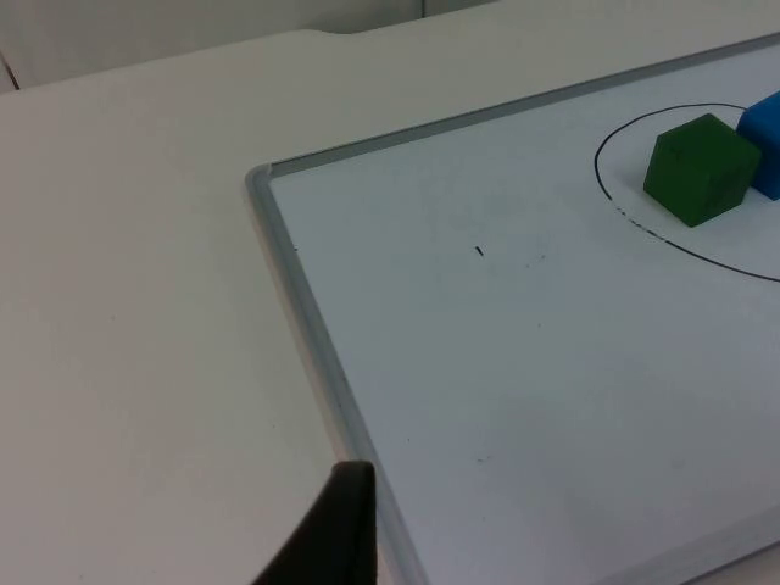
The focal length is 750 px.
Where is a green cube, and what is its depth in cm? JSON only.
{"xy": [702, 170], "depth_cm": 49.9}
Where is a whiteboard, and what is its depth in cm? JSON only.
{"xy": [549, 356], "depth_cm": 46.4}
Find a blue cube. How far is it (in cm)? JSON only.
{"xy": [759, 124], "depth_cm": 52.5}
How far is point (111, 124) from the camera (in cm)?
64.0
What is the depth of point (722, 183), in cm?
50.6
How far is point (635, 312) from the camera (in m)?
0.485
